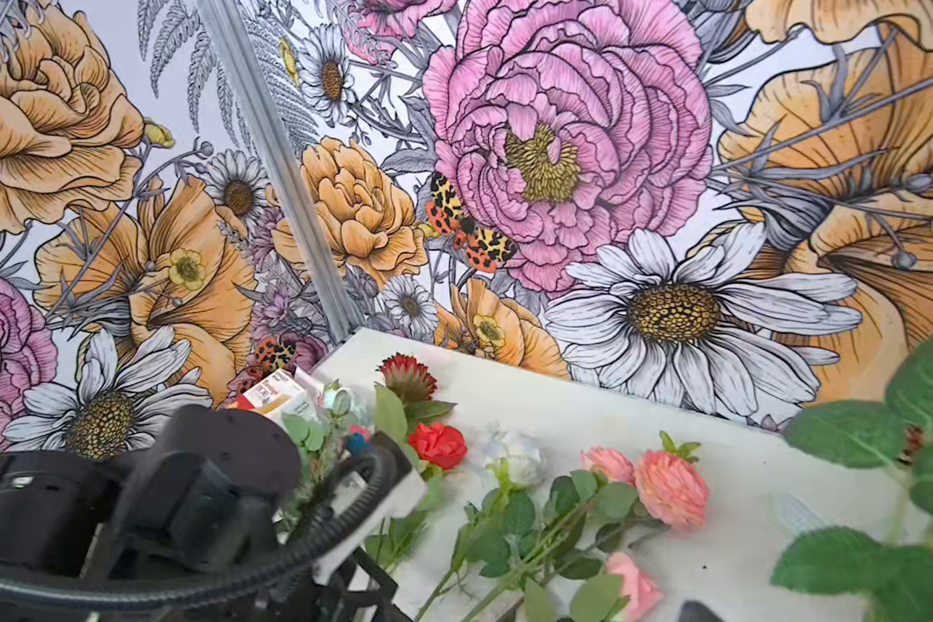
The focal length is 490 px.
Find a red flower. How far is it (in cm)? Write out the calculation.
Pixel: (437, 442)
Edge pixels: (414, 430), (463, 457)
Size in the image = sqrt((463 - 414)^2 + (457 - 430)^2) = 56 px
Real size: about 7.1 cm
Distance from the camera = focal length * real size / size in the image = 490 * 7.1 / 56 = 62.1 cm
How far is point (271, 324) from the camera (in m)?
0.88
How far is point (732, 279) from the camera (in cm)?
52.9
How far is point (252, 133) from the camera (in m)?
0.79
